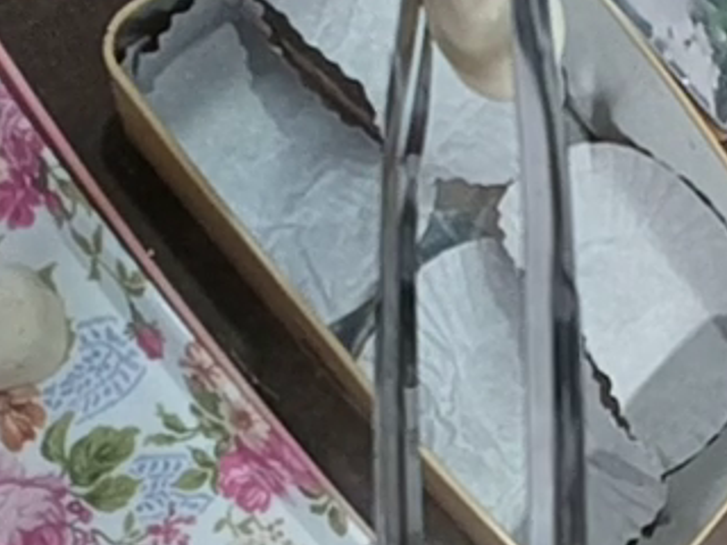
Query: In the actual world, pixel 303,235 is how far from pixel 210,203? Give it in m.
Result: 0.047 m
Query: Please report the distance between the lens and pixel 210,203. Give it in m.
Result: 0.167 m
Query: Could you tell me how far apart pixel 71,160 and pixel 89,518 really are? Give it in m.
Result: 0.092 m
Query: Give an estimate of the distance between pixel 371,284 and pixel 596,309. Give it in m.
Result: 0.071 m
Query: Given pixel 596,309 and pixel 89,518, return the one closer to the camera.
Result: Pixel 89,518
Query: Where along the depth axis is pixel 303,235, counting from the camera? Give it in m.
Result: 0.210 m
